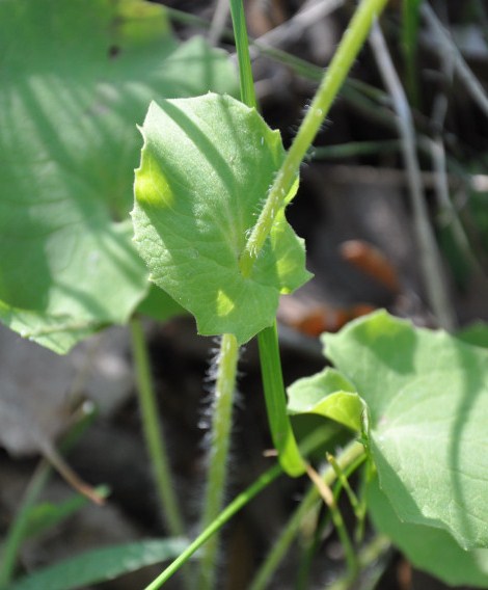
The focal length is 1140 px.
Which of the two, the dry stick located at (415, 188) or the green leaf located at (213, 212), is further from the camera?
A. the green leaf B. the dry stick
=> B.
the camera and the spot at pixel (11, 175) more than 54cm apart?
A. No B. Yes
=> A.
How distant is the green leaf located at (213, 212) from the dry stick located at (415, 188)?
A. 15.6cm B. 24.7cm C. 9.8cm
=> C.
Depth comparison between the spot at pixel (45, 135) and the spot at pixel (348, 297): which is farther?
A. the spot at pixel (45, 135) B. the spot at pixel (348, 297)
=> B.
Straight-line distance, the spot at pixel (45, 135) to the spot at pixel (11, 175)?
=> 1.3cm
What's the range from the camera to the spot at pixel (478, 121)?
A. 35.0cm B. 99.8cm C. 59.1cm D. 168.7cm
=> A.
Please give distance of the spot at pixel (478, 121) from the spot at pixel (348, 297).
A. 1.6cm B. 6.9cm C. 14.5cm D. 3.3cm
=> B.
